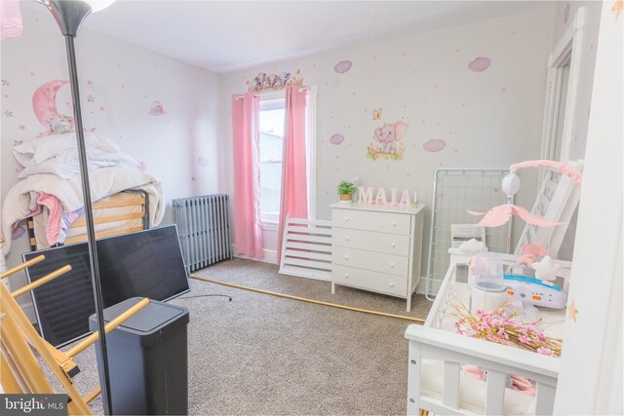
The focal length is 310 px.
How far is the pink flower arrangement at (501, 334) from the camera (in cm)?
82.9
